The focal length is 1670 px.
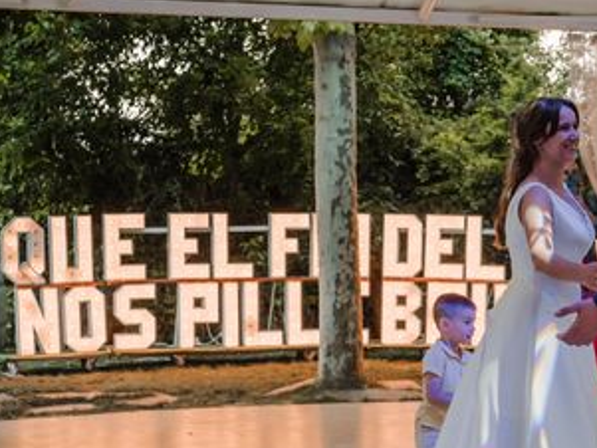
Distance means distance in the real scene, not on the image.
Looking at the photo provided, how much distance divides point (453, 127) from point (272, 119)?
2.32 meters

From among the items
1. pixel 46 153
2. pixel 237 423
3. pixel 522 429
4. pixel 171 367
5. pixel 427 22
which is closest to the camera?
pixel 522 429

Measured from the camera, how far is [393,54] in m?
20.3

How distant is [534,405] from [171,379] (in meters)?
9.57

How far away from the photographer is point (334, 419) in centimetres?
1220

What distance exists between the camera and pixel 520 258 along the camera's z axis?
6161 mm

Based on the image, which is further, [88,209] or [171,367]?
[88,209]

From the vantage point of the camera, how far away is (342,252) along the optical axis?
1414cm

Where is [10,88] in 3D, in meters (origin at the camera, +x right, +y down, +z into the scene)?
(-3.41, -1.61, 20.02)

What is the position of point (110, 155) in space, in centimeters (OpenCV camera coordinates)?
(-223, -81, 1989)

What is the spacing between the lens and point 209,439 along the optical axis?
36.7 feet

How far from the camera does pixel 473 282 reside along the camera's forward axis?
52.4 feet

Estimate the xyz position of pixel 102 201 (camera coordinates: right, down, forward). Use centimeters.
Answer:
(-235, -27, 2010)

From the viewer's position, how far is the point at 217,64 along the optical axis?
64.3 ft

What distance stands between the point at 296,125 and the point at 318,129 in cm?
555

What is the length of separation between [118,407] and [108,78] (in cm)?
718

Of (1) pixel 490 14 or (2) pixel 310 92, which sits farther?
(2) pixel 310 92

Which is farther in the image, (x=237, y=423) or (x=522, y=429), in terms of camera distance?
(x=237, y=423)

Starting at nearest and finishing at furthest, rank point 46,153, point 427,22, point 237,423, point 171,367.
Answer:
1. point 427,22
2. point 237,423
3. point 171,367
4. point 46,153

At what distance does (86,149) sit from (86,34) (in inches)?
52.7

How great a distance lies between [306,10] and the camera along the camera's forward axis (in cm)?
896

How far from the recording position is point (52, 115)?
770 inches

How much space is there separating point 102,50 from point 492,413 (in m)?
14.3
